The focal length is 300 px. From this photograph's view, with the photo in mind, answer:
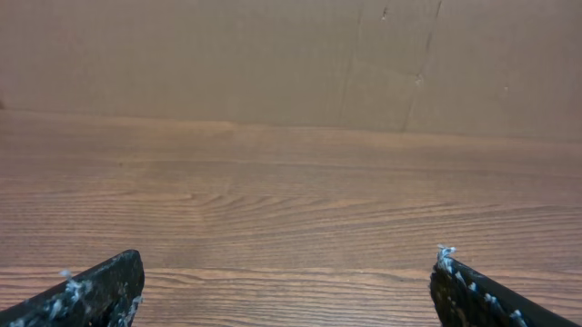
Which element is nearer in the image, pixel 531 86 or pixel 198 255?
pixel 198 255

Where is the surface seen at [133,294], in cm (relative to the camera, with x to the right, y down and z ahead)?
(-4.8, 3.9, 8.8)

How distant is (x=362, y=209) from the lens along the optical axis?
0.398 m

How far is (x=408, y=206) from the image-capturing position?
0.411 meters

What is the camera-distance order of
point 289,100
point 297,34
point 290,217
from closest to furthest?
point 290,217
point 297,34
point 289,100

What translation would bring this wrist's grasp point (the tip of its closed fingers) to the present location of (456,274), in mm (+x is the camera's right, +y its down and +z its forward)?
(47, -3, -14)

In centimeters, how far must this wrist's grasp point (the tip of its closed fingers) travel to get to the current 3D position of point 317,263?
23.1

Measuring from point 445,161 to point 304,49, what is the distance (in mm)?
333

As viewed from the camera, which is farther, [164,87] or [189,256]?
[164,87]

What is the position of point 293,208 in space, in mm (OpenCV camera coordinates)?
(2, 58, 388)

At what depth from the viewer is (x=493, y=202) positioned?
1.436 feet

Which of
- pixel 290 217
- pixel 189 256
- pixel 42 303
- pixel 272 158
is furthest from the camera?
pixel 272 158

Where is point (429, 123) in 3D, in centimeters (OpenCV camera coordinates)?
(30.2, -8.9, 64.7)

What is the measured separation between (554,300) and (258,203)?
33.5 cm

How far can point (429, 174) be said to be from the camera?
1.612 feet

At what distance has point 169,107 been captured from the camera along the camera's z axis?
593mm

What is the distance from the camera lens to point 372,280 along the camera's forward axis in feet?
0.983

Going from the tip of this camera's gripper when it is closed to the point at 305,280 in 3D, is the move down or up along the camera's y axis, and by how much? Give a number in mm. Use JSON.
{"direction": "down", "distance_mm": 82}

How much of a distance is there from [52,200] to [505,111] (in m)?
0.833

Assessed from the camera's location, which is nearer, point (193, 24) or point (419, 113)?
point (193, 24)

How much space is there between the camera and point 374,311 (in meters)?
0.270

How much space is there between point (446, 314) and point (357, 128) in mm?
572

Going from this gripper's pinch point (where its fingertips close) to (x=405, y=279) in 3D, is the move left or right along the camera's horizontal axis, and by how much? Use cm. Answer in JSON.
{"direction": "right", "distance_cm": 11.8}

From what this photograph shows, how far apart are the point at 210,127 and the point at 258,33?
0.199 metres

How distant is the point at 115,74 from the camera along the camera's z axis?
55.6cm

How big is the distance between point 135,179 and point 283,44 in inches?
13.59

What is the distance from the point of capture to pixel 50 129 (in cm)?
52.3
